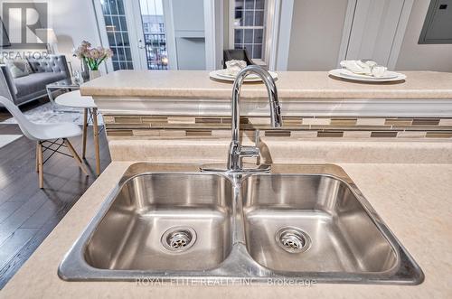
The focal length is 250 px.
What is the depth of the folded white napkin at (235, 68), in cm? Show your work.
Opposite edges: (226, 66), (247, 66)
Physical size ~ 7.8 cm
Apparent size = 247 - 226 = 21 px
Depth = focal length * physical size / apparent size = 250 * 7.8 / 21 = 92.9 cm
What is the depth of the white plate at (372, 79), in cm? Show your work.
Opposite edges: (328, 75), (406, 78)
Physical size ~ 26.7 cm
Apparent size = sqrt((406 - 328)**2 + (78 - 75)**2) = 78 px
Depth = focal length * physical size / apparent size = 250 * 26.7 / 78 = 85.6 cm
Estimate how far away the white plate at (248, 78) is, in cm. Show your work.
Opposite edges: (209, 76), (277, 77)
Physical size ~ 24.0 cm
Apparent size = sqrt((277 - 209)**2 + (77 - 76)**2) = 68 px
Depth = focal length * physical size / apparent size = 250 * 24.0 / 68 = 88.2 cm
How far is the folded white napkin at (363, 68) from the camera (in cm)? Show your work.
Opposite edges: (339, 63), (388, 70)
Physical size ~ 17.6 cm
Apparent size = sqrt((388 - 339)**2 + (70 - 63)**2) = 49 px
Depth = focal length * physical size / apparent size = 250 * 17.6 / 49 = 89.8 cm
